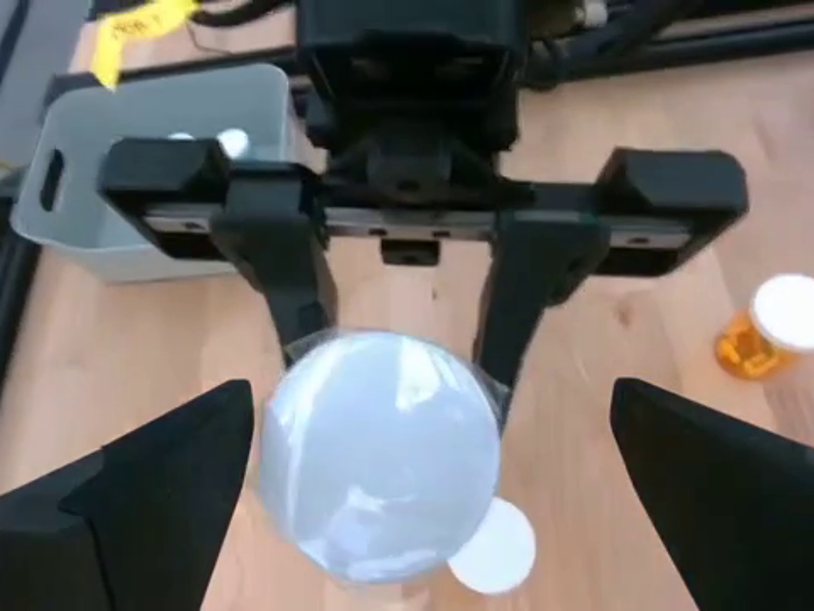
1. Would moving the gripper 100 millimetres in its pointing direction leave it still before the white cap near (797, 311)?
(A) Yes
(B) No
A
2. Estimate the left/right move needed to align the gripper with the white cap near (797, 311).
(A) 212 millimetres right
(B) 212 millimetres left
A
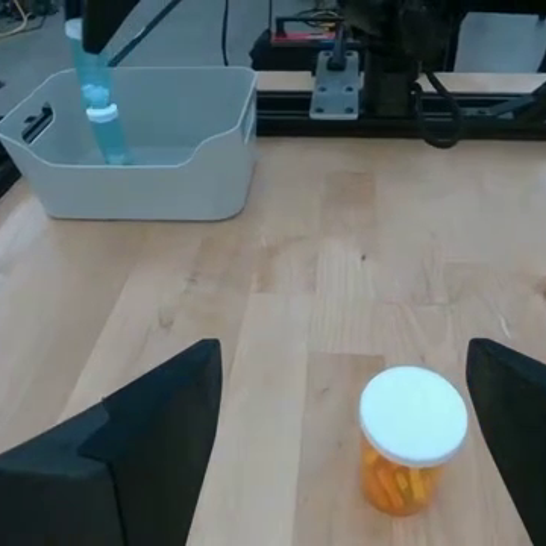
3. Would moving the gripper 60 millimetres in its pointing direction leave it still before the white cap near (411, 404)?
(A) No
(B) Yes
B
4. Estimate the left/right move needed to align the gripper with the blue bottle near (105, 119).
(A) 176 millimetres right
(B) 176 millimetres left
B
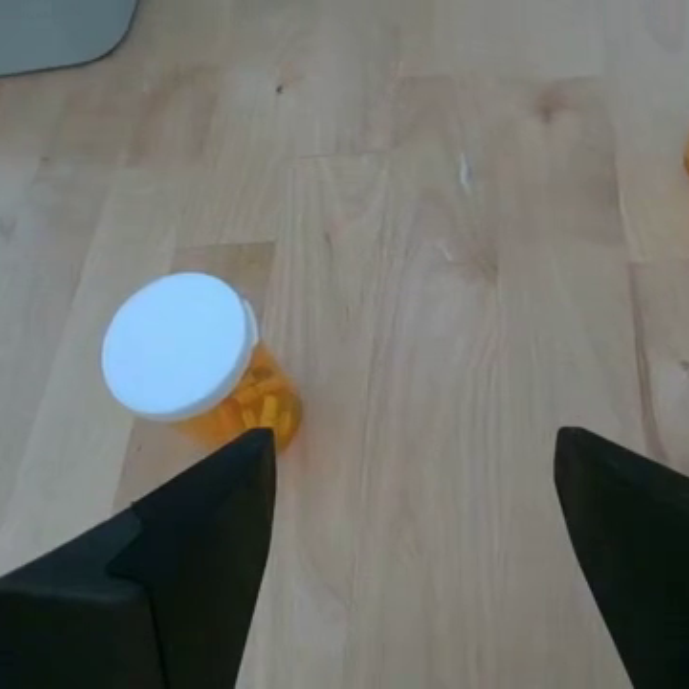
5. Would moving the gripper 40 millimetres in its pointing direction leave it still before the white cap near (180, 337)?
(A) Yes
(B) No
A
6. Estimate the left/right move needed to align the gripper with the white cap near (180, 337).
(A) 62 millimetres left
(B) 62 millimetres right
A
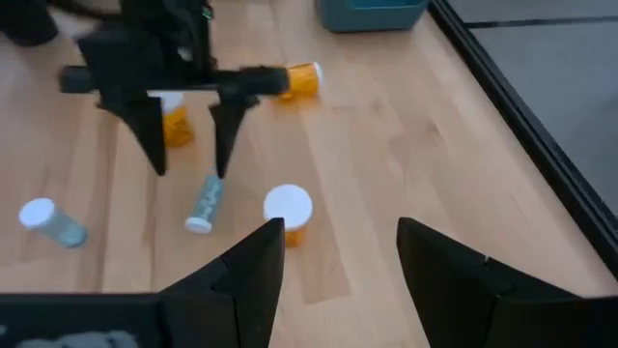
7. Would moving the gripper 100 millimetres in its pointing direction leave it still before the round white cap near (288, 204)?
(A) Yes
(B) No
A
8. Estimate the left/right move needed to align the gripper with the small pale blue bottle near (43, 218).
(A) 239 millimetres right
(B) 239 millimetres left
B
